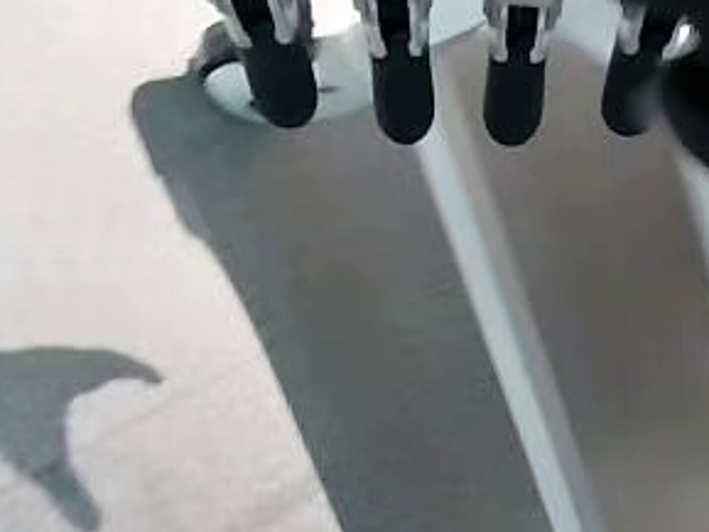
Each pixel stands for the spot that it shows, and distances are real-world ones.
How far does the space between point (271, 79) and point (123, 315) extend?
446 millimetres

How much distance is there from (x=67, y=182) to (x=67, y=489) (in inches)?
8.34

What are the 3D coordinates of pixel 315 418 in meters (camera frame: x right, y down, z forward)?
(-0.033, 0.127, 0.643)

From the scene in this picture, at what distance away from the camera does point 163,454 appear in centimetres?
58.7

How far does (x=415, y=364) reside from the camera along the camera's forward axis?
699mm

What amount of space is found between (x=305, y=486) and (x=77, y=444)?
173mm

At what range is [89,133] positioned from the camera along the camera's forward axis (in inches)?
23.56

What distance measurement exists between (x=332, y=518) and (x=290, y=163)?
0.297 metres

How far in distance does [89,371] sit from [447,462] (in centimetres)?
31.7

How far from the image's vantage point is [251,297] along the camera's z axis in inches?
24.89

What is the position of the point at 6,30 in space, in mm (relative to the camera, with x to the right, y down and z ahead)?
(-222, -149, 581)

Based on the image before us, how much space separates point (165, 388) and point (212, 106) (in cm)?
21.8

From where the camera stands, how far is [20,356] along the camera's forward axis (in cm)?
55.8

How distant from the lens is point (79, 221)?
0.586m

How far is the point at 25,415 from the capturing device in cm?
55.5

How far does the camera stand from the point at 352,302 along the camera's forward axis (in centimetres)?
67.4

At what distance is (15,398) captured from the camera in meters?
0.553

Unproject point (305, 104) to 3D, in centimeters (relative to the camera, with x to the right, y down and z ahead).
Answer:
(-1.0, -3.6, 18.6)
